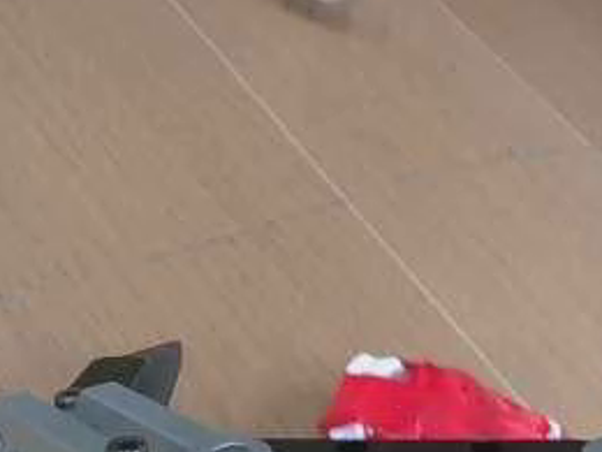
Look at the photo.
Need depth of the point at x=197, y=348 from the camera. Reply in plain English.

The camera is separated from the point at x=197, y=348 by 0.255 meters.

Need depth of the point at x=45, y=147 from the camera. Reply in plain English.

The camera is separated from the point at x=45, y=147 by 0.280 meters.

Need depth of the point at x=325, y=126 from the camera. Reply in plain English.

The camera is separated from the point at x=325, y=126 by 0.333 meters.

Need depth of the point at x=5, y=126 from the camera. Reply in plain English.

The camera is separated from the point at x=5, y=126 by 0.279 meters.

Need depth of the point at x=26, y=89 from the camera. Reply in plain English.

The camera is separated from the point at x=26, y=89 by 0.293 meters.

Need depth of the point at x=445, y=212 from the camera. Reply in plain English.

The camera is separated from the point at x=445, y=212 by 0.326 meters.

